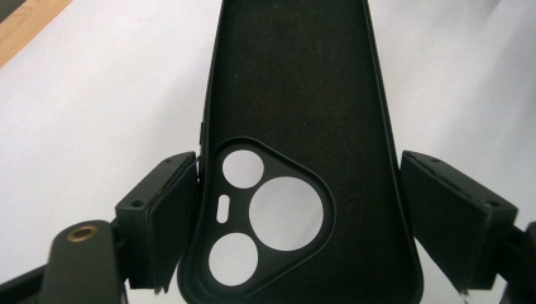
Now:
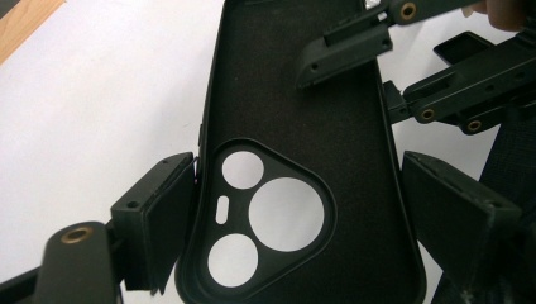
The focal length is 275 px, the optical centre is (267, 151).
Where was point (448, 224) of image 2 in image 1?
on the gripper
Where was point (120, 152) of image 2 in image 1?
[166, 116]
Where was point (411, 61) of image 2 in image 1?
[489, 38]
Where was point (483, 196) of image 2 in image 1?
on the gripper
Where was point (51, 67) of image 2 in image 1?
[99, 28]
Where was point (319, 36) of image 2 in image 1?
moved
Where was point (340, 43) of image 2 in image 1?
moved
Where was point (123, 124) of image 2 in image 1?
[169, 88]
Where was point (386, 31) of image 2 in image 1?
moved
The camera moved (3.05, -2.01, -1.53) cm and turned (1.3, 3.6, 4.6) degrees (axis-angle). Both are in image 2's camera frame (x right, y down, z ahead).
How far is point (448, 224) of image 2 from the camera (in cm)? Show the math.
Match in image 1: it moves with the camera, so can't triangulate
Estimated depth ~ 6.9 cm
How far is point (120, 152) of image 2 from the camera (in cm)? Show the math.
Match in image 1: (166, 116)
Lens distortion: small
Corrected for the turn = (166, 116) rotated by (-1.3, -3.6, -4.6) degrees = (144, 131)
Disparity in x = 144 - 120 = 24 px
Pixels from centre = 144 - 267 = -123 px
Depth = (focal length * move right - pixels from centre * move ahead) / disparity = (275 * 3.05 - (-123) * (-1.53)) / 24 = (838.75 - 188.19) / 24 = 650.56 / 24 = 27.1 cm
